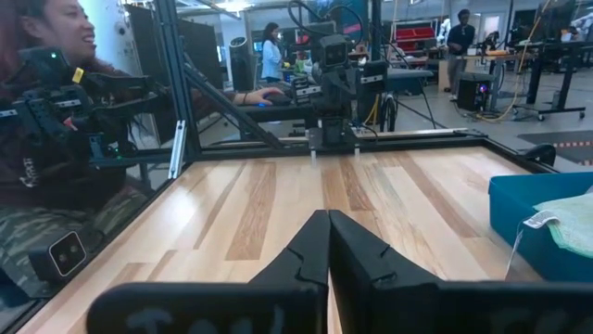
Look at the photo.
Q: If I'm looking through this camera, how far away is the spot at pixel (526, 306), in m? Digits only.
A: 0.034
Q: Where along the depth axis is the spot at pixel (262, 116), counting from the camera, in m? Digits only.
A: 0.962
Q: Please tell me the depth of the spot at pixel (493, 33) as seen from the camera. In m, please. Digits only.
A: 3.864
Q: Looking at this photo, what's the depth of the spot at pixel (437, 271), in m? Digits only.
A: 0.340
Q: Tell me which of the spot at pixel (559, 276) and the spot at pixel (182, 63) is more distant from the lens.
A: spot at pixel (182, 63)
